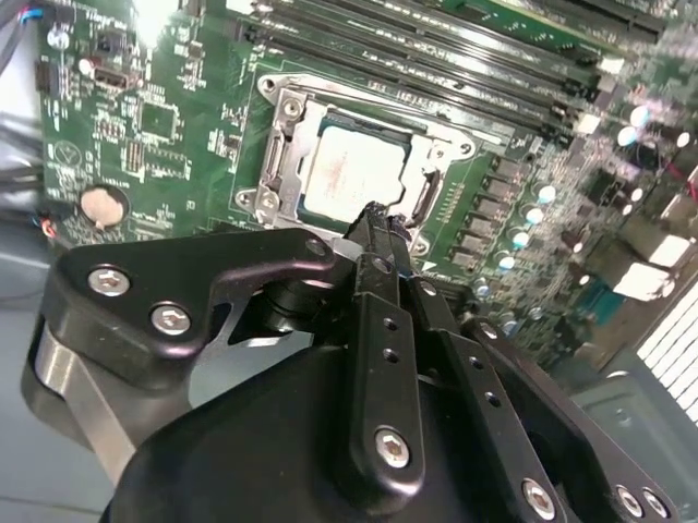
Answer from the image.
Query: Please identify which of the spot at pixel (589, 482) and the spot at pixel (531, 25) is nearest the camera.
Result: The spot at pixel (589, 482), by the look of it.
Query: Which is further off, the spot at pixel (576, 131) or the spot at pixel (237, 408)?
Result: The spot at pixel (576, 131), I'd say.
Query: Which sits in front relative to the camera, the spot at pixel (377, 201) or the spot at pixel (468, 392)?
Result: Closer: the spot at pixel (468, 392)
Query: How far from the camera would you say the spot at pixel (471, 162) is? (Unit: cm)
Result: About 20.6 cm.
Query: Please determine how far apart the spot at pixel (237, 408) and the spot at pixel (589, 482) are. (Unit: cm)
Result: Best guess: 6.7 cm.
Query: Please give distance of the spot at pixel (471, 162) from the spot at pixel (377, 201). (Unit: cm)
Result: Straight line: 4.8 cm.
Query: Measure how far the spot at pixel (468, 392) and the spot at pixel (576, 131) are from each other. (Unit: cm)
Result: Roughly 15.2 cm in a straight line.
